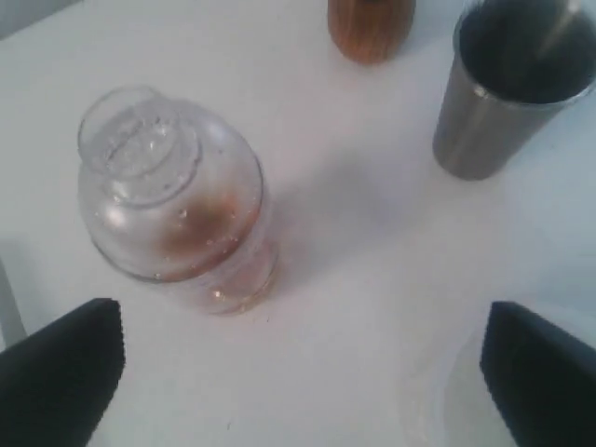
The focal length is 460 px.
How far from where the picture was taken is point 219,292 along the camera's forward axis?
280mm

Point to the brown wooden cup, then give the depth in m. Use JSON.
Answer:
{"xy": [372, 26], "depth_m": 0.378}

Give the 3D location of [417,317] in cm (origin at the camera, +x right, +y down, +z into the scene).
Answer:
(9.2, 8.6, 34.8)

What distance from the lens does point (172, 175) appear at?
18.7cm

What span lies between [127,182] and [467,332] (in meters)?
0.272

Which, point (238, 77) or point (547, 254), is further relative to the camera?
point (238, 77)

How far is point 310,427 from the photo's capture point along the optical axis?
32.4 cm

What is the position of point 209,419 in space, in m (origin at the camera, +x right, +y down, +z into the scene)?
(-0.062, 0.155, 0.331)

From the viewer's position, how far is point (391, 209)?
38.1 cm

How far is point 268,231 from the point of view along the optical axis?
38.3 centimetres

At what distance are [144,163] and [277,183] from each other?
0.220m

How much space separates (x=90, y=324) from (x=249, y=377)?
260mm

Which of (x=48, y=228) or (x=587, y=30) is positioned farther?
(x=48, y=228)

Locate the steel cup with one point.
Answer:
(507, 93)

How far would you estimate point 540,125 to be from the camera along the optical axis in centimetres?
29.6

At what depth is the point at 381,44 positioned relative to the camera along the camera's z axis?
39.6 centimetres

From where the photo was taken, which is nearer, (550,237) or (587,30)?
(587,30)

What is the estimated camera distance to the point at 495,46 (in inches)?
12.77

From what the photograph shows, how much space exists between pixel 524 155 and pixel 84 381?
386mm
